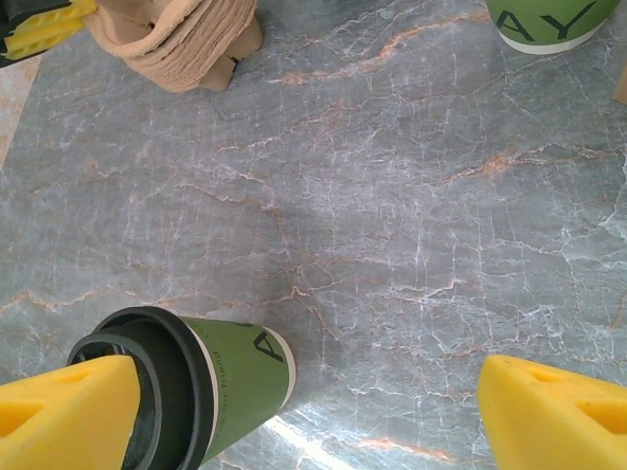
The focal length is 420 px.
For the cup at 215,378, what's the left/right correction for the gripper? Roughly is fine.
My estimate is 4 centimetres left.
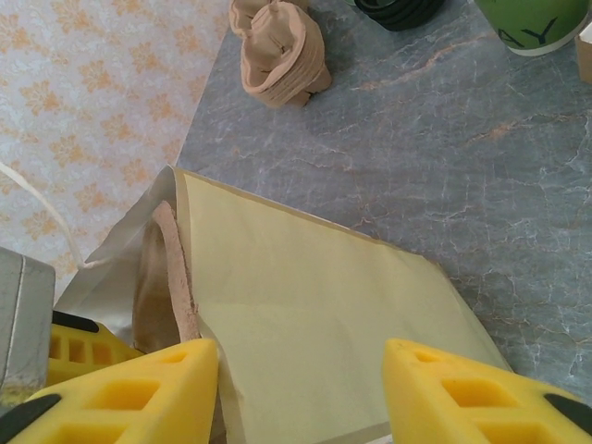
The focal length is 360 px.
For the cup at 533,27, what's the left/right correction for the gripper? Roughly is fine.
My estimate is 18 centimetres right.
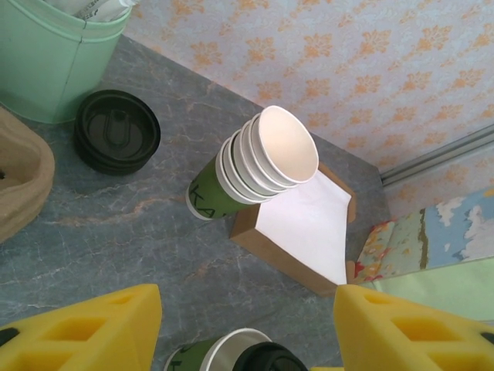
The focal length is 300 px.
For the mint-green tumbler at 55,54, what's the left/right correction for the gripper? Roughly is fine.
My estimate is 17 centimetres left.
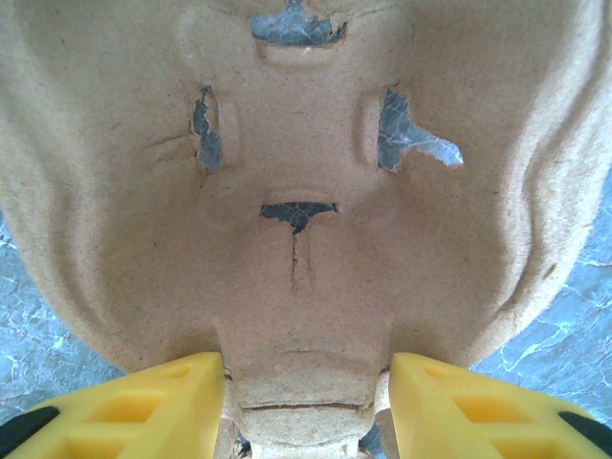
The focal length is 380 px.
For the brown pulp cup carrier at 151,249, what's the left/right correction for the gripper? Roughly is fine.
My estimate is 4 centimetres left.
